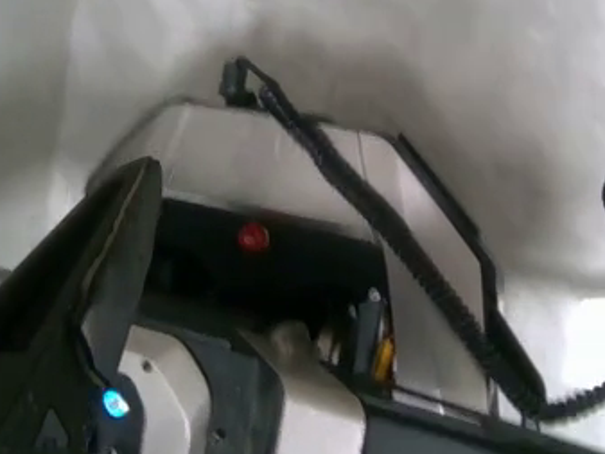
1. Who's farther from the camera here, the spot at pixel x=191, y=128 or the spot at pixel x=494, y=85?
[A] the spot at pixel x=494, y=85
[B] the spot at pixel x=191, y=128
A
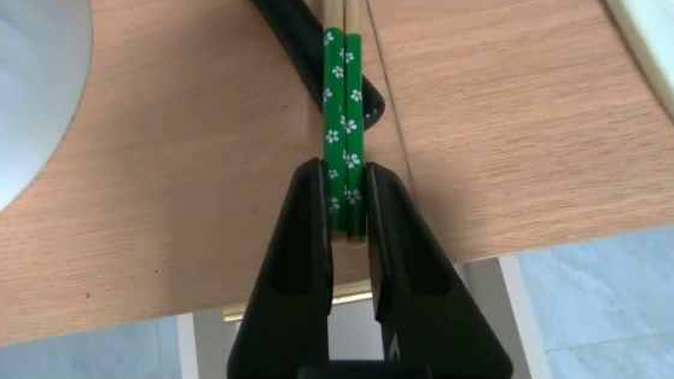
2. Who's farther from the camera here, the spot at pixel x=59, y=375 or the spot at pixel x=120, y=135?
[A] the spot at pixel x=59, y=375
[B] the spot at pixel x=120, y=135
A
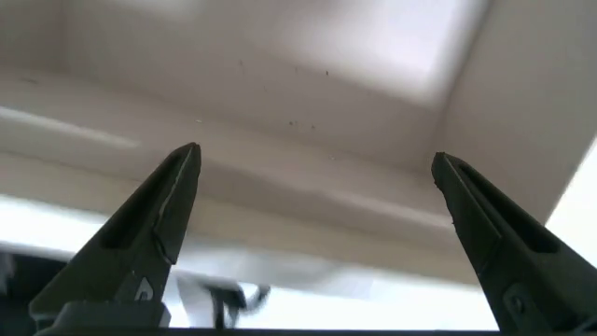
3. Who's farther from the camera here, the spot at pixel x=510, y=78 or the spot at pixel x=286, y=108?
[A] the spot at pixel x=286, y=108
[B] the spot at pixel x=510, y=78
A
